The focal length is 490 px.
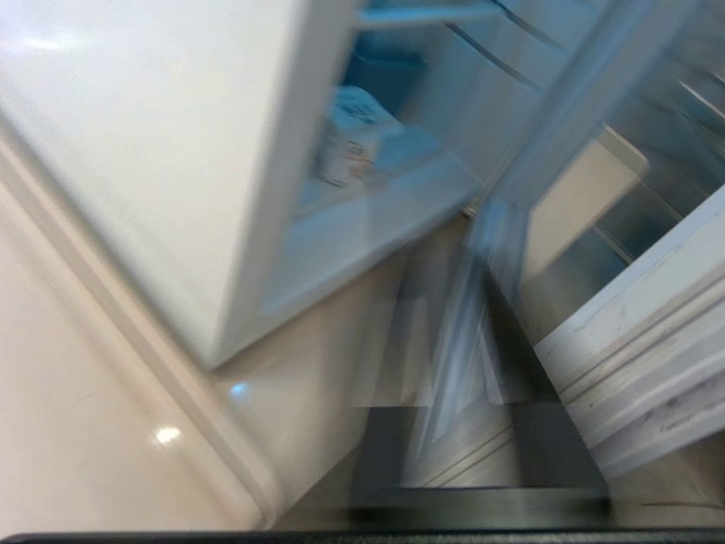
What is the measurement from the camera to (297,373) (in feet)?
1.28

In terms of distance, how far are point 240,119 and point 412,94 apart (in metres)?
0.36

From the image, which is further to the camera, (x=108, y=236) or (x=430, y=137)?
(x=430, y=137)

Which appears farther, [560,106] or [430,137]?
[430,137]

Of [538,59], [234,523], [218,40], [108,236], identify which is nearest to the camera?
[218,40]

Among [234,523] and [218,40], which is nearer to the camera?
[218,40]

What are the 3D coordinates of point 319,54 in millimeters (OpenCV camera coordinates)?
(-16, -81, 185)

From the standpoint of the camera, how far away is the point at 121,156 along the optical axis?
28.9cm

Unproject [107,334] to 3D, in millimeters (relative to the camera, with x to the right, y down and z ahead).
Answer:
(-169, 42, 342)

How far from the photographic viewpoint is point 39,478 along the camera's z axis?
0.974 feet

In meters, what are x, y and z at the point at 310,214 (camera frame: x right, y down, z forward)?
(-0.044, -0.049, 0.430)

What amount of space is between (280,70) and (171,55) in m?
0.07

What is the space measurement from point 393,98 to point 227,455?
1.229 feet

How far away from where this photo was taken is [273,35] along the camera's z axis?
0.17 meters

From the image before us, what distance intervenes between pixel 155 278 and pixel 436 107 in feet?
1.10

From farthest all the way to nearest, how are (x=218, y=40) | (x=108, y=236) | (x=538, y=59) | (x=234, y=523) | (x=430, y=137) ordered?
(x=430, y=137)
(x=538, y=59)
(x=108, y=236)
(x=234, y=523)
(x=218, y=40)

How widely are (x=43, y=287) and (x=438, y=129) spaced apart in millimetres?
388

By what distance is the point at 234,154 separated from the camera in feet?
0.71

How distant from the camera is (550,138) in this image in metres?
0.46

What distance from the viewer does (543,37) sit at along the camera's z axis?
1.394ft

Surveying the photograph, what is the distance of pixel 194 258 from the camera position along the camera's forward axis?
0.28m

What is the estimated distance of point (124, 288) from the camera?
362mm

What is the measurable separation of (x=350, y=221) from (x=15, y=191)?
25.3 cm
